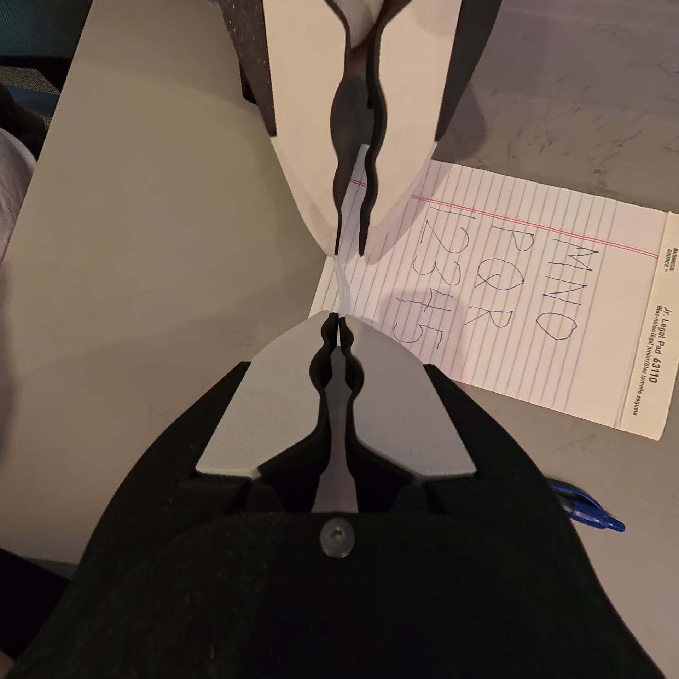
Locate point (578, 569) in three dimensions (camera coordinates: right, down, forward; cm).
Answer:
(4.1, 3.9, 4.9)

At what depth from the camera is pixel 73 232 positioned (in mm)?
196

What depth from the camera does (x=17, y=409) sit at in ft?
0.615

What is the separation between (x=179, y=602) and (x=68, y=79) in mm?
330

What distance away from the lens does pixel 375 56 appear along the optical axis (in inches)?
3.96

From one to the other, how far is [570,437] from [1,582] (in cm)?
33.6

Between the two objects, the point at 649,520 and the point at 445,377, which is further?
the point at 649,520

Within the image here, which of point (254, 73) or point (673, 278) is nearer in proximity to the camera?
point (254, 73)

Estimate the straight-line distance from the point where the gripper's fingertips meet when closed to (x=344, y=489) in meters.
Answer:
0.102

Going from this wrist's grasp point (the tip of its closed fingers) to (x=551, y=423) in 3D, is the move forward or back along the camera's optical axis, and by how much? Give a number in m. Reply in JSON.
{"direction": "forward", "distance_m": 0.020}

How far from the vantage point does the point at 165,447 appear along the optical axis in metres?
0.067

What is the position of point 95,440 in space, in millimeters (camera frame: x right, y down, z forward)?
(-155, 65, 182)

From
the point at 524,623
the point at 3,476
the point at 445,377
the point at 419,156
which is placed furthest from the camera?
the point at 3,476

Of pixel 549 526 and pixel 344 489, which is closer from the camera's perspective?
pixel 549 526

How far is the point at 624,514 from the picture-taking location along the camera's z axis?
15.5cm

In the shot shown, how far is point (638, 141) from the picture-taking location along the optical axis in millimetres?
172

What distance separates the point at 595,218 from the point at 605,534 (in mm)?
179

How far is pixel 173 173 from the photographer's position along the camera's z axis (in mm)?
194

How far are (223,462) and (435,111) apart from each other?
0.141 metres

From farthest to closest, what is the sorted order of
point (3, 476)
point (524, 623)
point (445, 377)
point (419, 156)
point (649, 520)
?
point (3, 476) > point (649, 520) > point (419, 156) > point (445, 377) > point (524, 623)

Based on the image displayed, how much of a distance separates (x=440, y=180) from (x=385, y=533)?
19.4cm

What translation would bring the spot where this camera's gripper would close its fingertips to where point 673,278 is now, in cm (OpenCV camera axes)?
(19.2, -2.5, 2.1)

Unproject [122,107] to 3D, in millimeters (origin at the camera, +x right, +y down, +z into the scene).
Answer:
(-154, -164, 202)

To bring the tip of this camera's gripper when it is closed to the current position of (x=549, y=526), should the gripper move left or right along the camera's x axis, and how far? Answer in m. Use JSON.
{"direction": "right", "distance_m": 0.041}

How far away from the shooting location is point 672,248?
165mm

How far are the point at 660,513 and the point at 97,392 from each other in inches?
13.23

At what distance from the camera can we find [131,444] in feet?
0.589
